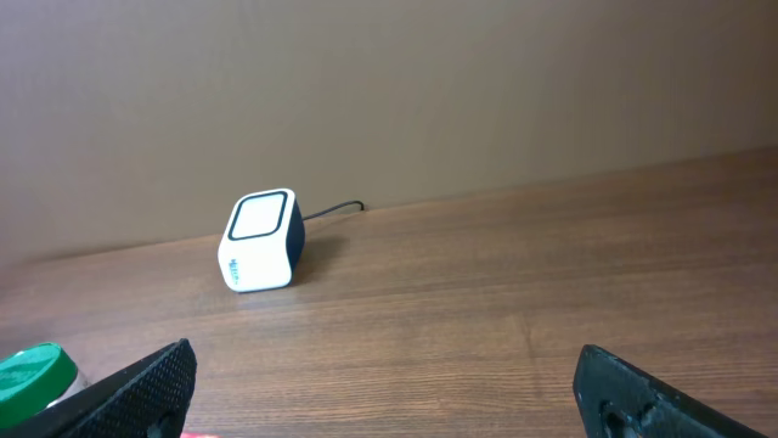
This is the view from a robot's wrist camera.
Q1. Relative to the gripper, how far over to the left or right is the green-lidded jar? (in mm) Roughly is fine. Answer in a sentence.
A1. The side-to-side move that centers the gripper on the green-lidded jar is 254 millimetres to the left.

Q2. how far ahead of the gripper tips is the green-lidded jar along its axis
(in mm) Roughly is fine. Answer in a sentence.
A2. Projected onto the approach axis, the distance from the fingertips to the green-lidded jar comes to 139 millimetres.

